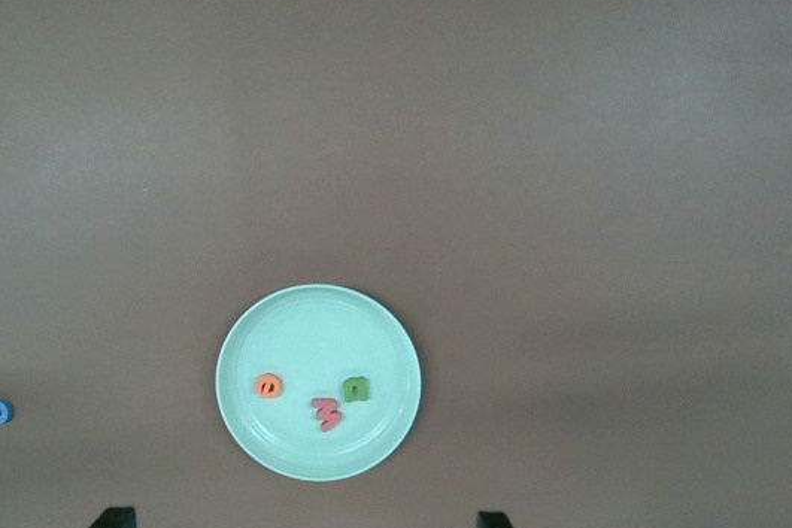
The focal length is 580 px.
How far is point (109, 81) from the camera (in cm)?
53.6
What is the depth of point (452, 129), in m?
0.535
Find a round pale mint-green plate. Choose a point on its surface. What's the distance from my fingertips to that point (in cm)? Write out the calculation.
Where the fingertips would meet: at (311, 524), depth ~ 16.4 cm
Round pale mint-green plate: at (313, 334), depth ~ 56.9 cm
Forward = object depth - fingertip depth = 56.9 - 16.4 = 40.5 cm
Right of the fingertips ~ -2.4 cm
Down from the fingertips ~ -3.9 cm
Distance = sqrt(forward**2 + right**2 + down**2) = sqrt(40.5**2 + (-2.4)**2 + (-3.9)**2) = 40.8 cm
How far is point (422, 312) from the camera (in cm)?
56.7
